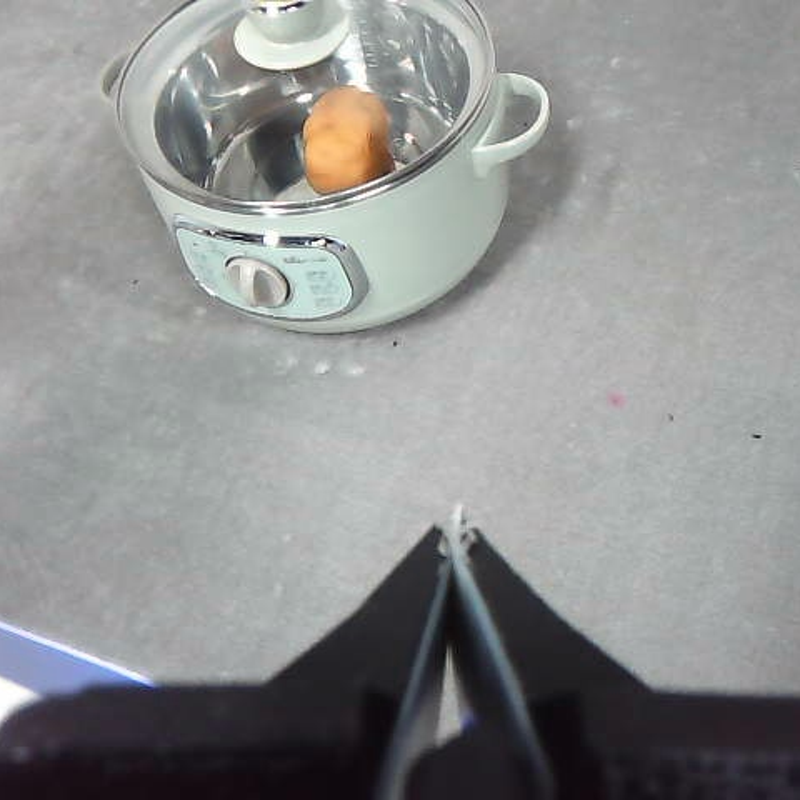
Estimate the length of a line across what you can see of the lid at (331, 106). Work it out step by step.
Real size ≈ 23.5 cm
Endpoints: (117, 106), (480, 106)
Size in the image = 480 - 117 = 363 px
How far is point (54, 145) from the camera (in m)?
0.663
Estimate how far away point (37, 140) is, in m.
0.669
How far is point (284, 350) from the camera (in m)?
0.538
